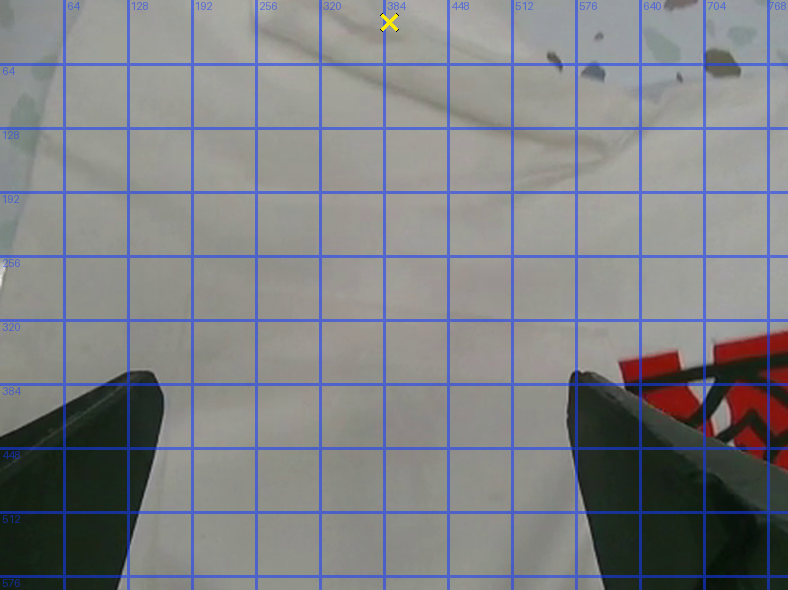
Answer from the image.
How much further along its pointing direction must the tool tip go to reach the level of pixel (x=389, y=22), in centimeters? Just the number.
19.4
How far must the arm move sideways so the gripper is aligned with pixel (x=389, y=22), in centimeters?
right by 0.5
